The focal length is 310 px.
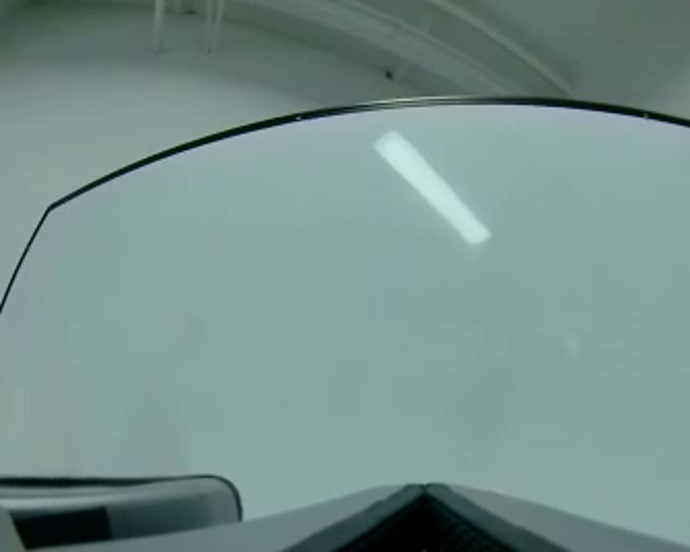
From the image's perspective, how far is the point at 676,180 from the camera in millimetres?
212

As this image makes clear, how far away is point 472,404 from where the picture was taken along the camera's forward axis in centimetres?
17.2

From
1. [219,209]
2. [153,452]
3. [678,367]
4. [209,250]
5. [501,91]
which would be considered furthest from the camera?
[501,91]

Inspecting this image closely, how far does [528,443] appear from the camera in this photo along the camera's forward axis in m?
0.148

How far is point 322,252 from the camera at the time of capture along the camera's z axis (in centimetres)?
27.3

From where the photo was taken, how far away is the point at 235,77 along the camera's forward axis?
1493 mm

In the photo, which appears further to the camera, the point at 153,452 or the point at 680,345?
the point at 153,452

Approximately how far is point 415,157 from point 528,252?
156 millimetres

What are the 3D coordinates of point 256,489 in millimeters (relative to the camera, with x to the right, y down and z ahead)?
(-67, 140, 185)

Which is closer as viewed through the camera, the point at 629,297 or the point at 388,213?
the point at 629,297

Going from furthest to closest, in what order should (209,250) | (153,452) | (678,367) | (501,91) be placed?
(501,91) > (209,250) > (153,452) > (678,367)

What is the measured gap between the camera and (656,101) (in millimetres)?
1055

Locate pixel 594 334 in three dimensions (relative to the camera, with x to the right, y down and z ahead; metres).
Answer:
(0.171, 0.037, 0.168)

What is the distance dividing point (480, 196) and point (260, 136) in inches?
11.86

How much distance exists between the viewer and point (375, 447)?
177mm

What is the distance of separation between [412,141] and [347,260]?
0.166 metres

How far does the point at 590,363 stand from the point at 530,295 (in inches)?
2.58

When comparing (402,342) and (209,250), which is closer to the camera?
(402,342)

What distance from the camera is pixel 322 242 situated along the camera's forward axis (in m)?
0.280

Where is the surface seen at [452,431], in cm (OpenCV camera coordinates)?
(6.3, 9.6, 16.8)

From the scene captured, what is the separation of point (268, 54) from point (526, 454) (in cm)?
211.3

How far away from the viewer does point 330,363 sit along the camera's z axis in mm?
217

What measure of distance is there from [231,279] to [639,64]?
2.331m
